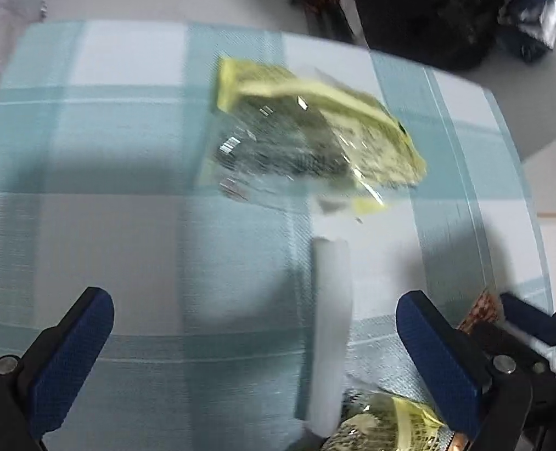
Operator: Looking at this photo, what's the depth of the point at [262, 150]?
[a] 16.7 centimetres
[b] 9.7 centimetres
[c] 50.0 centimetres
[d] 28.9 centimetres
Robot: [a] 16.7 centimetres
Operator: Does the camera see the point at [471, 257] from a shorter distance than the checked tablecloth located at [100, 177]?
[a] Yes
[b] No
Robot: [b] No
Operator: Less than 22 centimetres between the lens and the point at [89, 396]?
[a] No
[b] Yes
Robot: [b] Yes
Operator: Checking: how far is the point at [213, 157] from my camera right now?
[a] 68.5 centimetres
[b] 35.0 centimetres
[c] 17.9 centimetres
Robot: [c] 17.9 centimetres
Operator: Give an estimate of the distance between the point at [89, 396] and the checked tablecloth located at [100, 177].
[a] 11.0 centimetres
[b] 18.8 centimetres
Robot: [a] 11.0 centimetres
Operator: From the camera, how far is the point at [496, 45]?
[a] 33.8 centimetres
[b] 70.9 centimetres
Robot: [a] 33.8 centimetres
